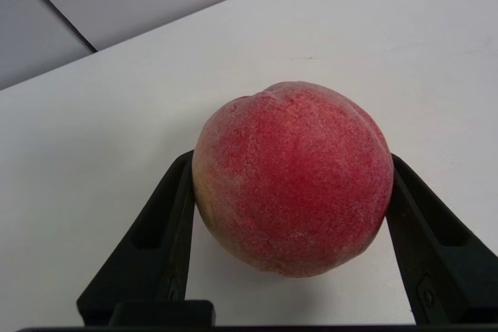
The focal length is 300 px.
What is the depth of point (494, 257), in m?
0.074
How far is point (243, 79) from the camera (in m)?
0.171
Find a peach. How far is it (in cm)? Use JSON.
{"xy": [293, 160], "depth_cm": 8.1}
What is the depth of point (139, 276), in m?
0.068
